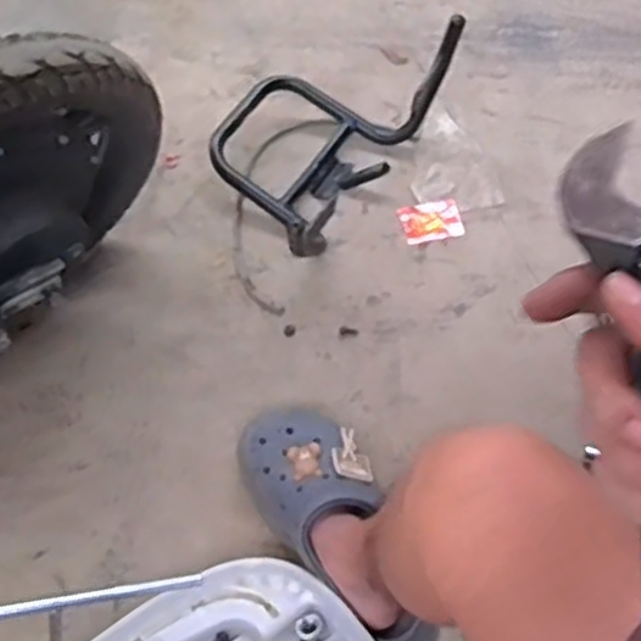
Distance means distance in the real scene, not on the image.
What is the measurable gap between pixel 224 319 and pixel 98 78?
312 millimetres

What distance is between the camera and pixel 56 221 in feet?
2.70

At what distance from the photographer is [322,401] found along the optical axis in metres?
0.92

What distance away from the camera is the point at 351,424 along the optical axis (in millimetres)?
904

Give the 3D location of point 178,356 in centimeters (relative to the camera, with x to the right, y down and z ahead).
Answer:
(-15.2, 4.3, 96.6)

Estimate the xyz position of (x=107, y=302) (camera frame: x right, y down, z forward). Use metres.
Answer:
(-0.236, -0.016, 1.009)

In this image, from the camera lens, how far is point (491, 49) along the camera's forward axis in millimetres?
1162

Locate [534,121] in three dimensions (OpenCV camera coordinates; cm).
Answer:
(27.2, -24.7, 108.9)

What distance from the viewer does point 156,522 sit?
874 mm

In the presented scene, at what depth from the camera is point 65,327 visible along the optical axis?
0.99 metres

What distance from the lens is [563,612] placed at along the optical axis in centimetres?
37.5

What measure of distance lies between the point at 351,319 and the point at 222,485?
0.23 m

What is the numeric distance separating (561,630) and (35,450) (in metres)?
0.68

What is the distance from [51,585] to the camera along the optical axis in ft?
2.76

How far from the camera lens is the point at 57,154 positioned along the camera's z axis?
809 millimetres
